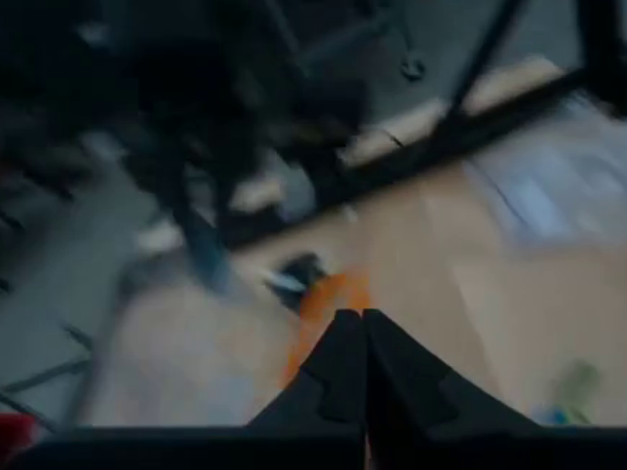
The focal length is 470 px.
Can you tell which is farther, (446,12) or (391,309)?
(446,12)

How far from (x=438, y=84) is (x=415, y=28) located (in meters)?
1.035

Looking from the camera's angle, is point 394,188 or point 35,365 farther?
point 35,365

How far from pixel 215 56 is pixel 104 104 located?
57 mm

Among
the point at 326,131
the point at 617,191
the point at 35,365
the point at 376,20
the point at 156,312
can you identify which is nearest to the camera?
the point at 326,131

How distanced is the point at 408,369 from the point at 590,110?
582 mm

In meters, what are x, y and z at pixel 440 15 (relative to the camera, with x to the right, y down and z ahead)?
(0.903, -1.558, 3.315)

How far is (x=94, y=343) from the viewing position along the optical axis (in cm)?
64.4

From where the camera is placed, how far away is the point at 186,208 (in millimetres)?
228

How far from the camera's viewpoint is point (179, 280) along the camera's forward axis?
70.9 centimetres

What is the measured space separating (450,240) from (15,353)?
2620 millimetres

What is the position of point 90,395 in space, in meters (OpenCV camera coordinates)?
(-0.283, 0.204, 0.590)

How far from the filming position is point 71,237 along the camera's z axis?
3.325 metres

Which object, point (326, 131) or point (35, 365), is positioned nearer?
point (326, 131)

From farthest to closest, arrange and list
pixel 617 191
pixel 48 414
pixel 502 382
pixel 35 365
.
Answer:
pixel 35 365 > pixel 48 414 > pixel 617 191 > pixel 502 382

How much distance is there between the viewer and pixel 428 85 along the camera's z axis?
258.7cm

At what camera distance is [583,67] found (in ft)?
1.820

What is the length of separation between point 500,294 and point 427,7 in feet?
11.992

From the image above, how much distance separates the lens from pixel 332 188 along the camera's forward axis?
2.148ft

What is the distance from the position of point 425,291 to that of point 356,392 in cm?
41.3

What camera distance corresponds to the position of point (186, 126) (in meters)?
0.228

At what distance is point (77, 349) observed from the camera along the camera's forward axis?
2.166m

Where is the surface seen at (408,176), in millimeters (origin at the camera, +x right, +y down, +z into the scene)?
(127, -78, 622)
